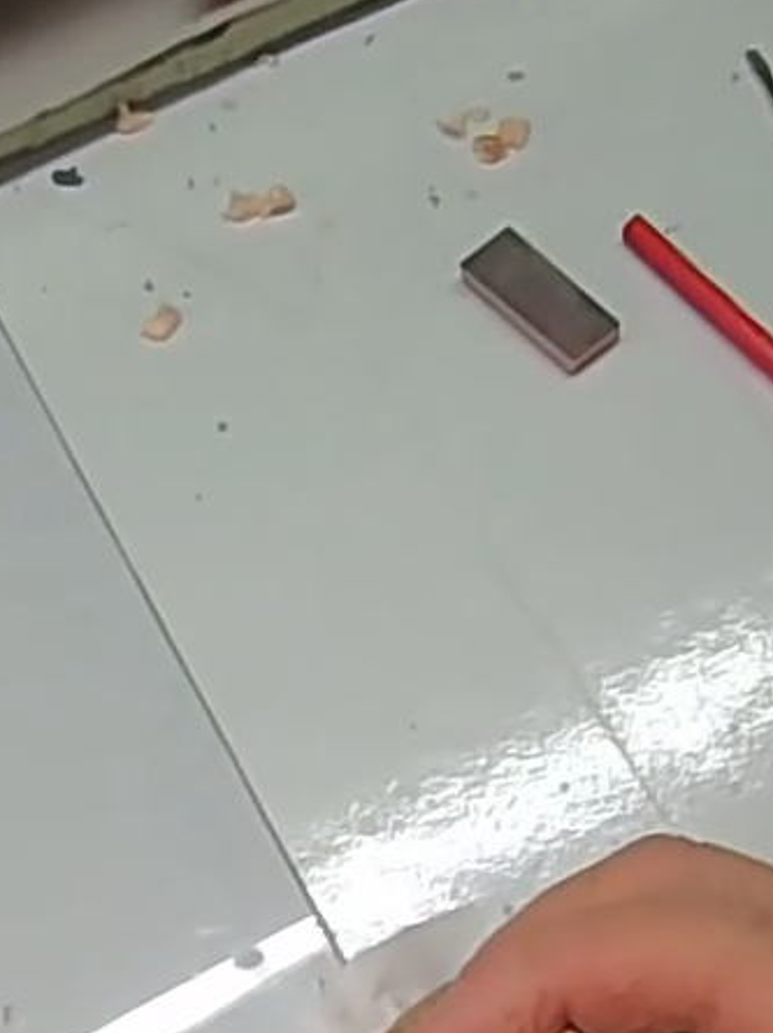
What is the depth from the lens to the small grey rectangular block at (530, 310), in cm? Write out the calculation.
Edges: (477, 247), (602, 356)
Real size parallel to the image plane ≈ 3.5 cm
Apparent size = √((602 − 477)² + (356 − 247)²) = 166 px
Focal length ≈ 1390 px
Depth = focal length × real size / apparent size = 1390 × 3.5 / 166 = 29.3 cm
